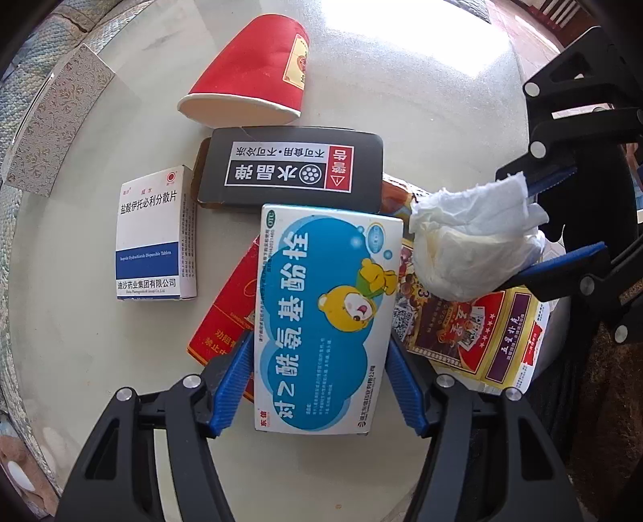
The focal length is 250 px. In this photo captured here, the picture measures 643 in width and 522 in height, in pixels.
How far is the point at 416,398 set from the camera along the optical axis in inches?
2.81

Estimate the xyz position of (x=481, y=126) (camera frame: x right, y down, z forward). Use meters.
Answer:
(0.137, -0.121, 0.147)

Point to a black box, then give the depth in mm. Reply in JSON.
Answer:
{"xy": [289, 169], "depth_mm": 122}

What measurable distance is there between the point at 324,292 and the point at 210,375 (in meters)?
0.056

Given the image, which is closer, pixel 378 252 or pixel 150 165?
pixel 378 252

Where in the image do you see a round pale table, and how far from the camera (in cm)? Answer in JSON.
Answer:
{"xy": [422, 100], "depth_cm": 14.8}

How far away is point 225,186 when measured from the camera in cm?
12.3

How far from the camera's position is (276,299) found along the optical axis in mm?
99

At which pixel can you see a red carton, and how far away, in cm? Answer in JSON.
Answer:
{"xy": [228, 313], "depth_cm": 12.8}

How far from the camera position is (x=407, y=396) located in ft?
0.258

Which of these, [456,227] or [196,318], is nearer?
[456,227]

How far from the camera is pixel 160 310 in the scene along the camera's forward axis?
5.79 inches

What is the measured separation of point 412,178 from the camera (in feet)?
0.481

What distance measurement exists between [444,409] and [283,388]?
70 mm

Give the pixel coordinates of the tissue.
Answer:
(470,245)

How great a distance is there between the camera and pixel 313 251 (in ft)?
0.323

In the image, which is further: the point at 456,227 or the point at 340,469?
the point at 340,469

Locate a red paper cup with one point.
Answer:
[249, 80]

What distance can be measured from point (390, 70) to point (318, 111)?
0.263 feet

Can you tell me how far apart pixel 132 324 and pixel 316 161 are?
175mm

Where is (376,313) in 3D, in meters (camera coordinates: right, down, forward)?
(0.025, 0.019, 0.102)

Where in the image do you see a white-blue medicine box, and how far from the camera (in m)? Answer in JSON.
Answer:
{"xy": [152, 237], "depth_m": 0.127}

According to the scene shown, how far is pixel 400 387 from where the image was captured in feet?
0.286
